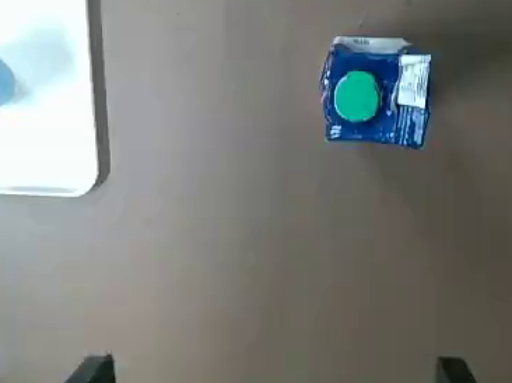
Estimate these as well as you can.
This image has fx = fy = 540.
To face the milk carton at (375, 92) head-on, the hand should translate 5.4 centimeters right and 8.5 centimeters up.
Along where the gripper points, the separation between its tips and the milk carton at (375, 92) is 23.7 centimeters.
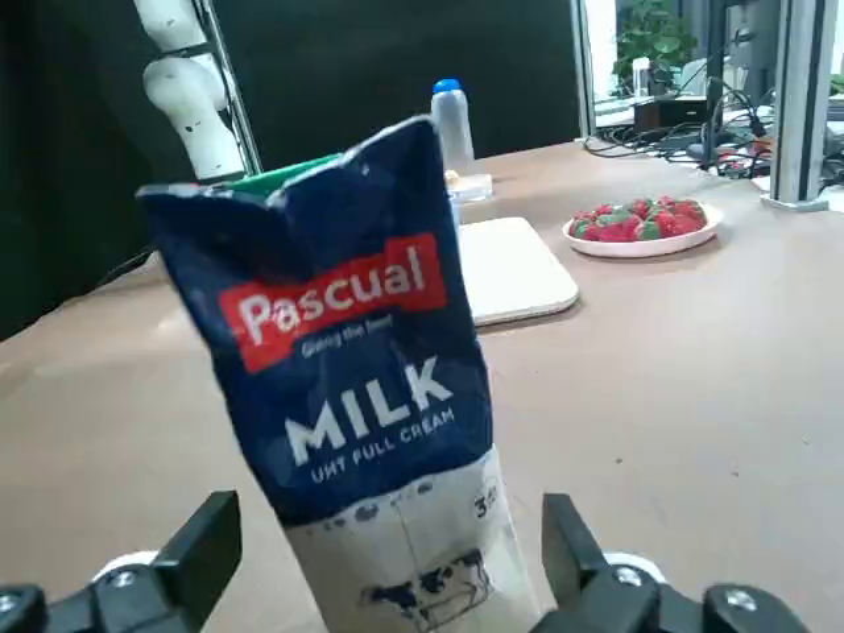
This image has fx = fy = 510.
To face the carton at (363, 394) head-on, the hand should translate 0.7 centimeters left and 3.8 centimeters up.
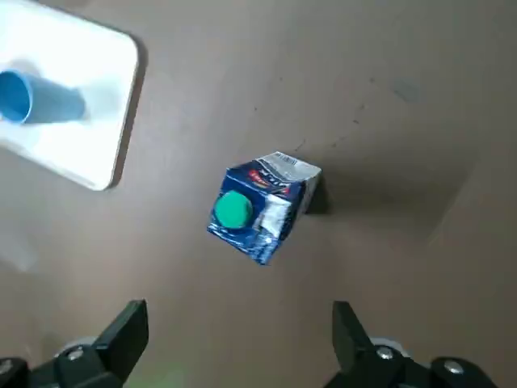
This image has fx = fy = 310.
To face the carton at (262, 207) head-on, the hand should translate 1.0 centimeters right and 2.9 centimeters up.
